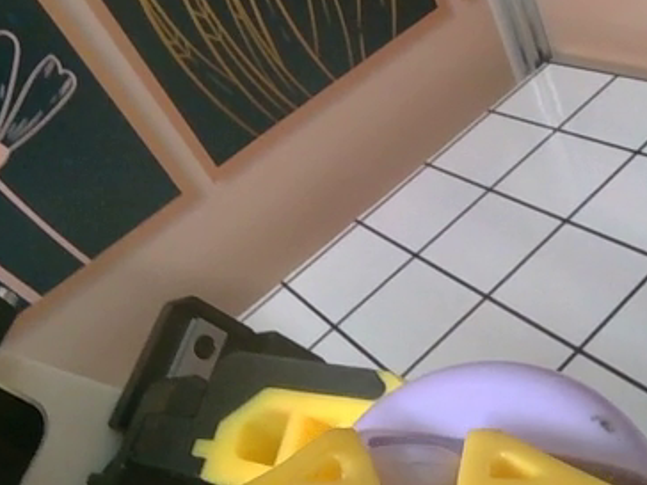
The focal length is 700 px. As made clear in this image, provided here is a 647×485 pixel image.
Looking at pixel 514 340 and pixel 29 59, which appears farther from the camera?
pixel 29 59

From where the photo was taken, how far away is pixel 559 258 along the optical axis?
22.11 inches

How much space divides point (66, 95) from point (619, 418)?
0.62 m

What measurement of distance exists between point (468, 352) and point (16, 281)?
0.41 metres

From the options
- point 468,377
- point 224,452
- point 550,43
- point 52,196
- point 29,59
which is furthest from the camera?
point 550,43

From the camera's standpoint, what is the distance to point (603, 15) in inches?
28.50

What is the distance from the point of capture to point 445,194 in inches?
27.52

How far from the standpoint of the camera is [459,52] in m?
0.81

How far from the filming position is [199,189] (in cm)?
71.8

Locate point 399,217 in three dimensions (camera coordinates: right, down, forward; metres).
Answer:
(0.077, -0.025, 0.707)

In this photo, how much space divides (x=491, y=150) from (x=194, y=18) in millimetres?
320

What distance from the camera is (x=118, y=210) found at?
27.05 inches

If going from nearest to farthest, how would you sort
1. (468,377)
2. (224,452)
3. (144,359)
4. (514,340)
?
(468,377) → (224,452) → (144,359) → (514,340)

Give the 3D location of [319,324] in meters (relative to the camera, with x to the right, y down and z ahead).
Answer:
(-0.002, 0.074, 0.645)

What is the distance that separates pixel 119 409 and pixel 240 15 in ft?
1.90

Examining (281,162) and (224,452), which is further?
(281,162)

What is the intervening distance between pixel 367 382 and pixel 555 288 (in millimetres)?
445

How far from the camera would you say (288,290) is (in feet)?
2.31

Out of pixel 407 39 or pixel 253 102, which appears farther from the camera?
pixel 407 39

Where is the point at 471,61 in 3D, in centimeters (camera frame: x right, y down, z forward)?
(17.9, -21.8, 82.3)

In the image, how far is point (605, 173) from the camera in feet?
2.00

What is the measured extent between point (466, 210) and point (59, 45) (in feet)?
1.27

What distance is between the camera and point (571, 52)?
0.81 m
